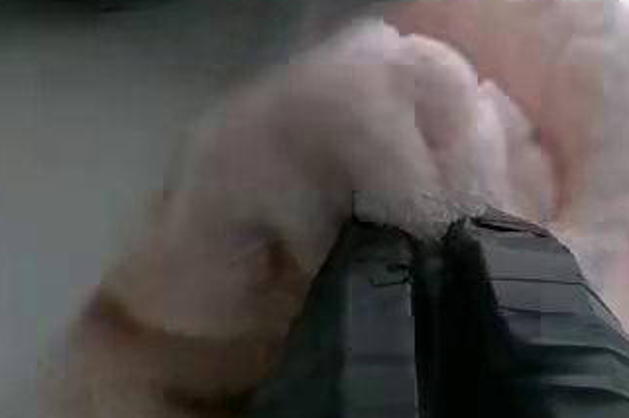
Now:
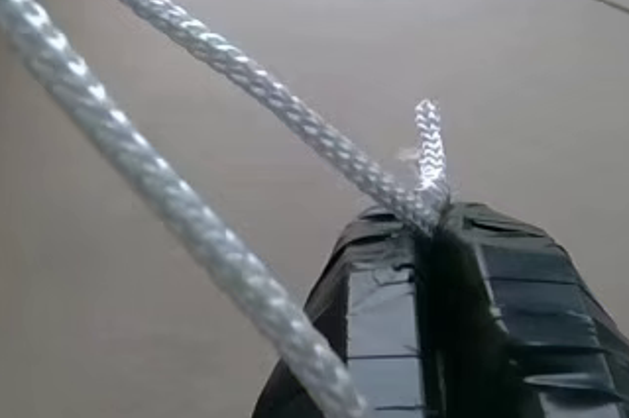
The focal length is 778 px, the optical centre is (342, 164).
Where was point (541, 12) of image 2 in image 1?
out of view
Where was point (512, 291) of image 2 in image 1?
on the gripper
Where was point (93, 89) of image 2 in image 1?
moved
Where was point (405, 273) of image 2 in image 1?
on the gripper
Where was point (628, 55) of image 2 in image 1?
out of view
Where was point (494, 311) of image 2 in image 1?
on the gripper
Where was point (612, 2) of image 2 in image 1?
out of view
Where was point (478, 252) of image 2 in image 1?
on the gripper
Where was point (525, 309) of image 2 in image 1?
on the gripper
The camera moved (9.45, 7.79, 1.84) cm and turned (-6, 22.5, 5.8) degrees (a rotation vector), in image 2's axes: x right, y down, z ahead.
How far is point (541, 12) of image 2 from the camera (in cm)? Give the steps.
In image 1: out of view, so can't triangulate
Depth ≈ 20.1 cm
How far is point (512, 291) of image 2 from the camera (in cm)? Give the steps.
In image 1: it moves with the camera, so can't triangulate
Depth ≈ 6.6 cm
